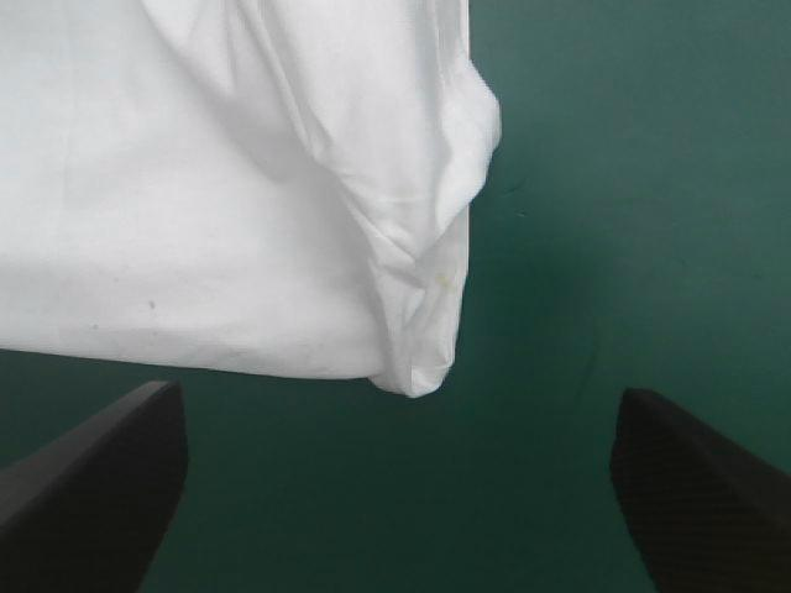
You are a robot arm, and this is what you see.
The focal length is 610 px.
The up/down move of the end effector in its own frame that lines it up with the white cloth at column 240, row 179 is 23 millimeters up.
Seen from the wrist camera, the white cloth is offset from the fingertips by 60 millimeters left.
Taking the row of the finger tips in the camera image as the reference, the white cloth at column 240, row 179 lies above it.
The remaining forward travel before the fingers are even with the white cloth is 124 millimeters.
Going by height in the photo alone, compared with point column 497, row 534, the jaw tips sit higher.
